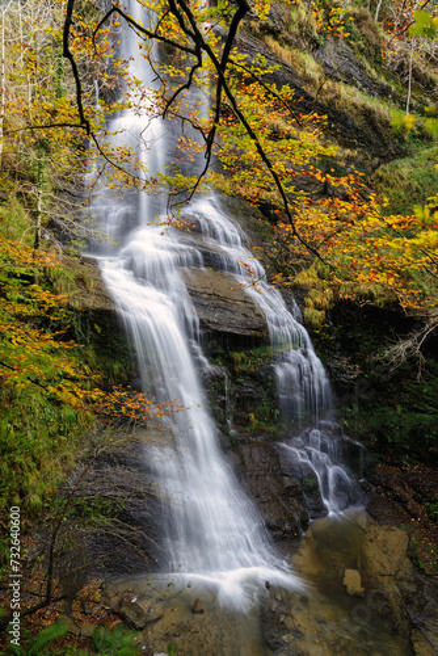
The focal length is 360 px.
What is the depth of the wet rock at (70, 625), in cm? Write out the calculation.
Opposite edges: (60, 615), (79, 635)
True size ≈ 29.9 cm
Size in the image = sqrt((79 - 60)^2 + (635 - 615)^2) = 28 px
Depth = focal length * true size / size in the image = 360 * 29.9 / 28 = 384.4 cm
